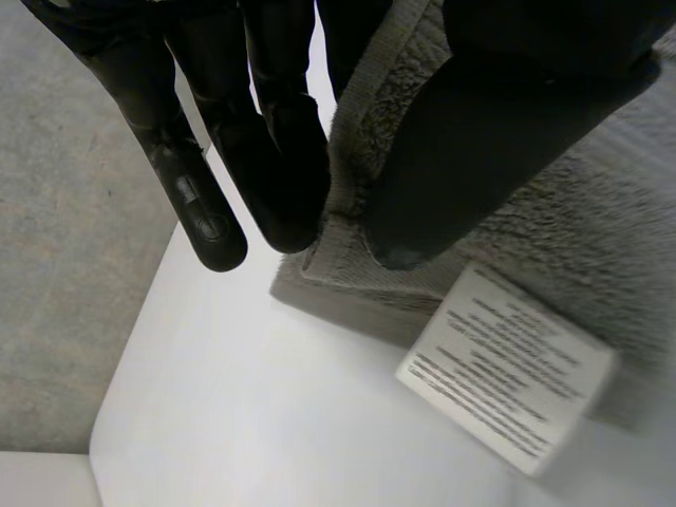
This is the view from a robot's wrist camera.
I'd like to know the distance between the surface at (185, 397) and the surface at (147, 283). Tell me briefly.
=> They're about 10.3 inches apart.
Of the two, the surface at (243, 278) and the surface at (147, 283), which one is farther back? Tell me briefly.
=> Farther: the surface at (147, 283)
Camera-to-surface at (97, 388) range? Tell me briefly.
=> 23.2 inches from the camera.
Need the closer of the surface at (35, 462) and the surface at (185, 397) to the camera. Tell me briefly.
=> Going with the surface at (185, 397).
